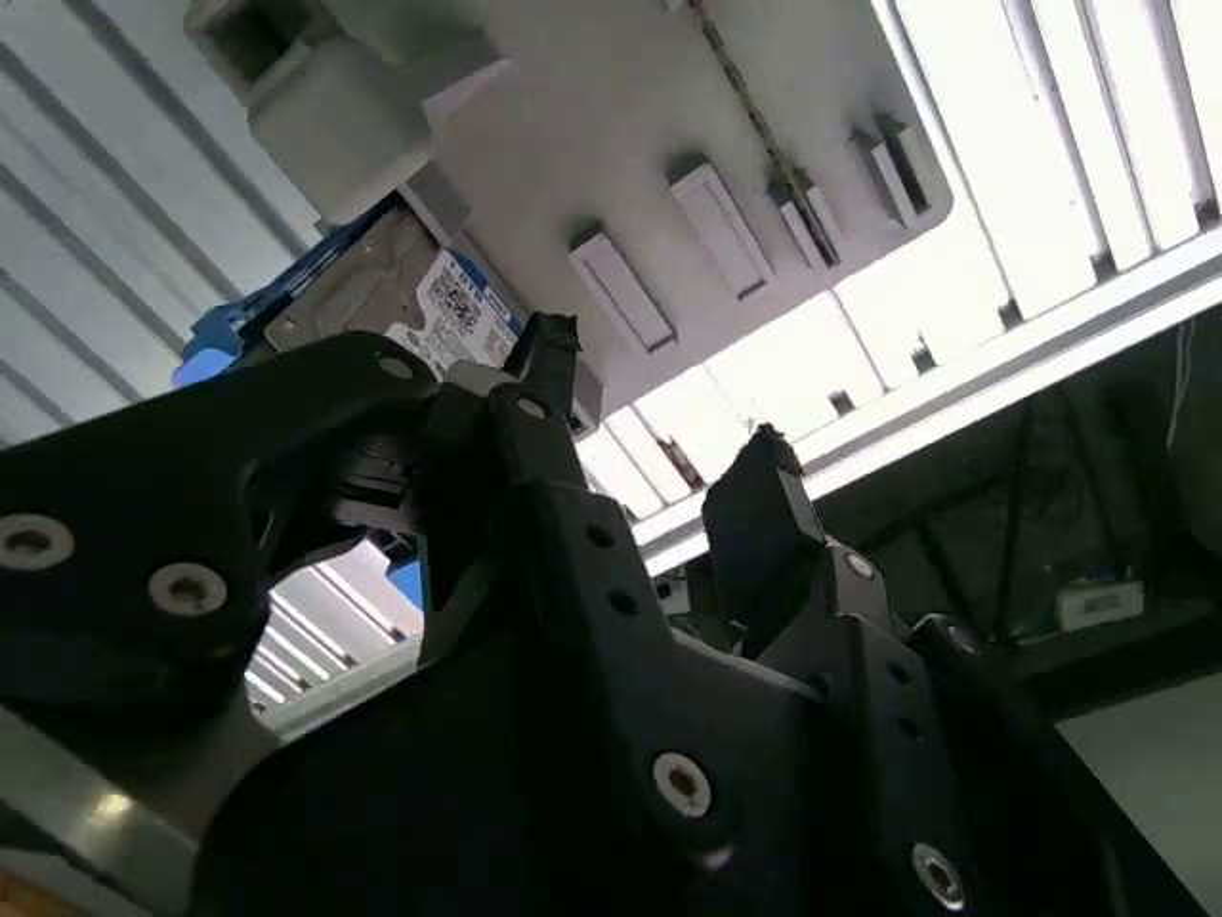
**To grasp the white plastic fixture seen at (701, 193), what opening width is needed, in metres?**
0.017

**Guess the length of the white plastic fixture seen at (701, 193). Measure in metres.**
0.053

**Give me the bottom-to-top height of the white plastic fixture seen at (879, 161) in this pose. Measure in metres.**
0.020

